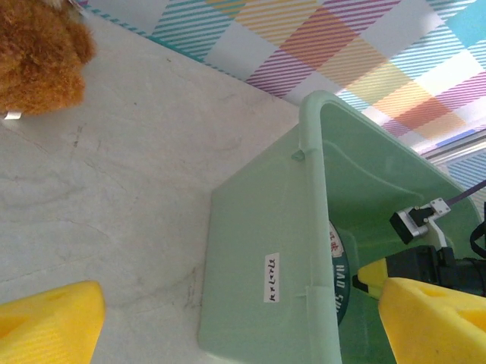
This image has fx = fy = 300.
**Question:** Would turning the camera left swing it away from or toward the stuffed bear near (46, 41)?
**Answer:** toward

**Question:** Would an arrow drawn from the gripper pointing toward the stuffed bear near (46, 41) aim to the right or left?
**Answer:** left

